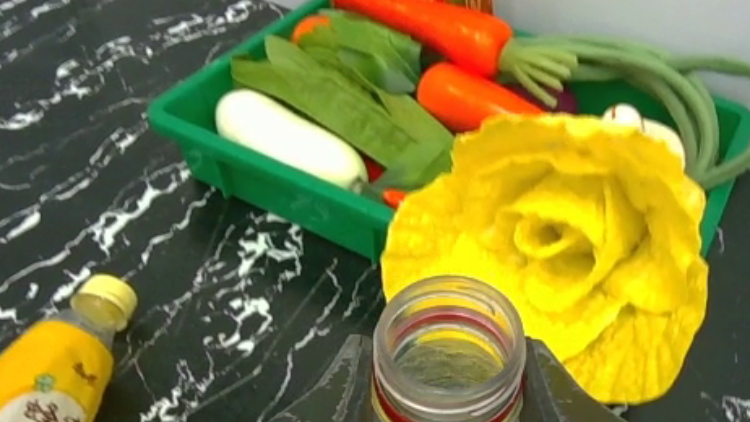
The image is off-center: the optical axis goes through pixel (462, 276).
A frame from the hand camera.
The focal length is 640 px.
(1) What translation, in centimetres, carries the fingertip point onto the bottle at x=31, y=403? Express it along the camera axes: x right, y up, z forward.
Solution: (-20.0, -4.0, 14.5)
